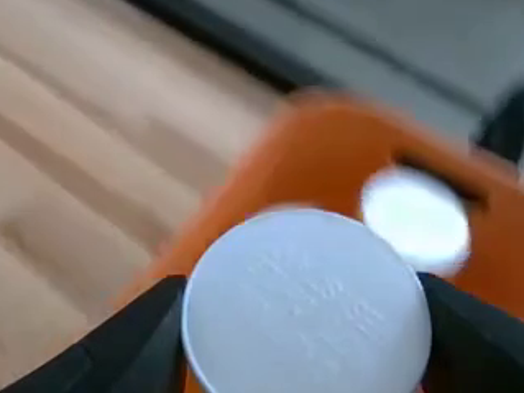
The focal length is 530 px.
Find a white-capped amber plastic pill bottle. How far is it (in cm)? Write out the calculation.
Pixel: (306, 341)
Edges: (184, 347), (429, 347)
Size in the image = 429 - 184 = 245 px
Real size: about 4.1 cm
Depth = focal length * real size / size in the image = 530 * 4.1 / 245 = 8.9 cm
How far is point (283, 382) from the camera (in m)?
0.088
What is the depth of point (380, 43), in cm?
189.8
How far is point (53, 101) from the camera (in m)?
0.319
